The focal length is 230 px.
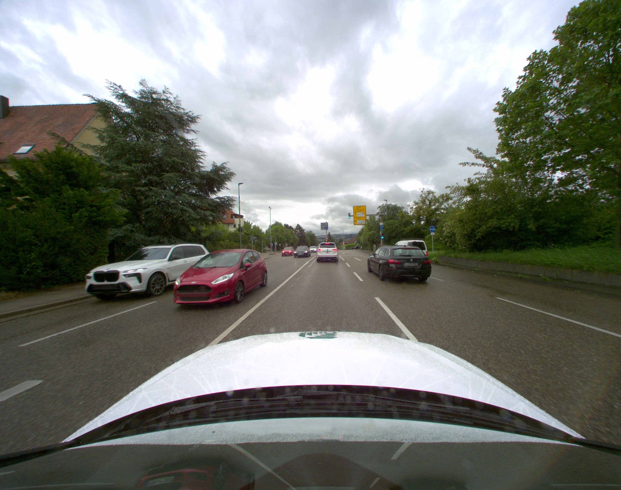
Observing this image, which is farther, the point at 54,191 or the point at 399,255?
the point at 54,191

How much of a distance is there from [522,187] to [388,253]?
24.8 feet

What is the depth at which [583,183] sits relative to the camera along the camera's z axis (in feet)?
35.7

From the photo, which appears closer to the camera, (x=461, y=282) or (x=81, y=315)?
(x=81, y=315)

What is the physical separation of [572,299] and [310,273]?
361 inches

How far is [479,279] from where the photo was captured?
32.4 feet

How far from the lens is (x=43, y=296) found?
8159 mm

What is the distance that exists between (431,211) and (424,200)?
2013mm

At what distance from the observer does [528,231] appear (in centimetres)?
1142

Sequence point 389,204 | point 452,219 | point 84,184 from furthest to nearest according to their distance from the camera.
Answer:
point 389,204, point 452,219, point 84,184

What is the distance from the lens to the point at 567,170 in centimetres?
1164

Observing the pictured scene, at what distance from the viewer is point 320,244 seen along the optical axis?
18.9 meters

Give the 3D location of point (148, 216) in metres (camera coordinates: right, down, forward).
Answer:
(-14.50, -2.33, 20.24)

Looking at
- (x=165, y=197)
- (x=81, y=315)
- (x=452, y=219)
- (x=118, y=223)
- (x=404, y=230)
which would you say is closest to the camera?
(x=81, y=315)

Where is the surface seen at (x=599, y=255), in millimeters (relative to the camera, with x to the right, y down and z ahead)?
(9597, 392, 7832)

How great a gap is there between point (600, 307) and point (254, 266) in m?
8.92

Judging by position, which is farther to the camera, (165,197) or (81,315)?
(165,197)

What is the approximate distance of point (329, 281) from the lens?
9.52 m

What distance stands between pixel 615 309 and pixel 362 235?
187 ft

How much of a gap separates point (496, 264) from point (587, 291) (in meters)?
4.61

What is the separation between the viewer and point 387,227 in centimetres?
3421

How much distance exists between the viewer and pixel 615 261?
7104 mm

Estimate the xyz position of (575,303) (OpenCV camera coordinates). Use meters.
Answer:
(6.60, 1.49, 5.88)
